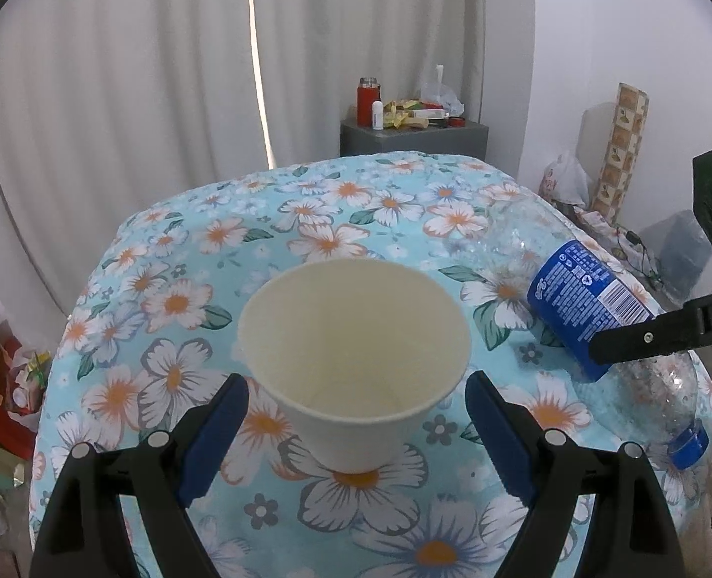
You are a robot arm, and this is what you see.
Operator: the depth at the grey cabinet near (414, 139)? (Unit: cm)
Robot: Around 98.1 centimetres.
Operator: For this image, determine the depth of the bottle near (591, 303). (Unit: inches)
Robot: Around 5.9 inches.
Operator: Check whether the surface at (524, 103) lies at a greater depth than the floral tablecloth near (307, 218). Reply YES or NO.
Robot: YES.
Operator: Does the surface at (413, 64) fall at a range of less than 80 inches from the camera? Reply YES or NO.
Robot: YES.
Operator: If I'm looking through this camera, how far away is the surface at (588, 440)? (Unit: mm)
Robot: Around 131 millimetres.
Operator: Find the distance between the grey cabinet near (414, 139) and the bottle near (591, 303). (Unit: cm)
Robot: Around 99.3 centimetres.
